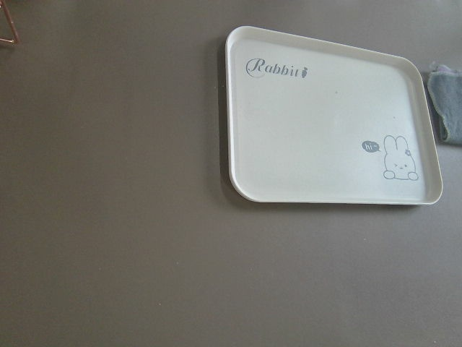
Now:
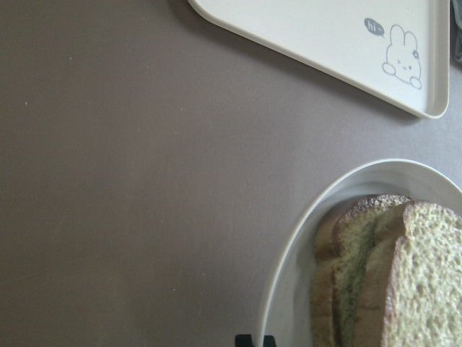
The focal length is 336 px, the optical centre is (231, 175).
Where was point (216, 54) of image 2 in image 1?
[264, 221]
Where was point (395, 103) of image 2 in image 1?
[400, 203]
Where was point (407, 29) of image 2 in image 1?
[397, 134]
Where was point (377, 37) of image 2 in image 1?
[374, 153]
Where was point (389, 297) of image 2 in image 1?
out of view
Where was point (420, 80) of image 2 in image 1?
[416, 172]
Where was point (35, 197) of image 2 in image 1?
out of view
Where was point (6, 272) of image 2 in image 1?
out of view
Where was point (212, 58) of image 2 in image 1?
[262, 224]
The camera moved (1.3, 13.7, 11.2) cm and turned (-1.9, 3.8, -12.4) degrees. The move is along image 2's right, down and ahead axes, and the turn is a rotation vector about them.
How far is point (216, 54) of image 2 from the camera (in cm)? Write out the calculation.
Same point in image 1: (264, 221)
Lens distortion: small
Corrected for the turn = (264, 221) rotated by (1.9, -3.8, 12.4) degrees = (232, 213)
Parallax in y = 213 - 54 = 159 px
Pixels from centre = 213 - 175 = 38 px
Depth = (focal length * move down - pixels from centre * move ahead) / parallax = (336 * 13.7 - 38 * 11.2) / 159 = (4603.2 - 425.6) / 159 = 4177.6 / 159 = 26.3 cm
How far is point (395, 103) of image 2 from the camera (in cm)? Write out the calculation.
Same point in image 1: (400, 203)
Lens distortion: small
Corrected for the turn = (400, 203) rotated by (1.9, -3.8, 12.4) degrees = (364, 223)
Parallax in y = 223 - 103 = 120 px
Pixels from centre = 223 - 175 = 48 px
Depth = (focal length * move down - pixels from centre * move ahead) / parallax = (336 * 13.7 - 48 * 11.2) / 120 = (4603.2 - 537.6) / 120 = 4065.6 / 120 = 33.9 cm
